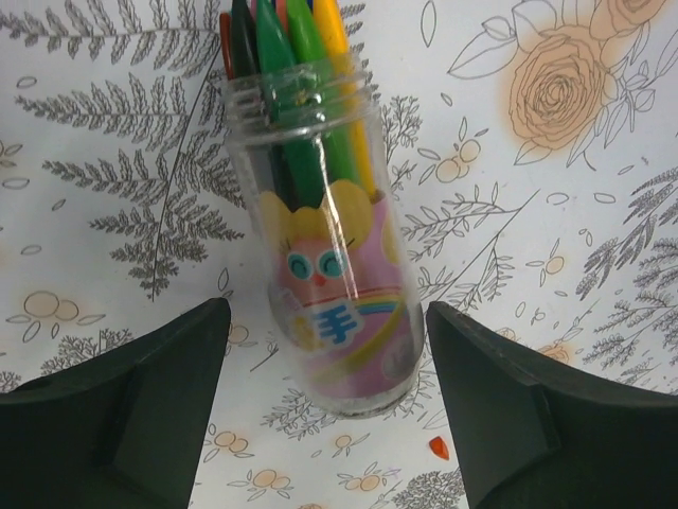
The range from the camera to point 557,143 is one hundred fifty-nine millimetres.
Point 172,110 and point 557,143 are one hundred forty millimetres apart.
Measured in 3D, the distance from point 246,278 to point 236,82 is seventy-seven millimetres.
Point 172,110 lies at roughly one hundred twenty-two millimetres from the camera.
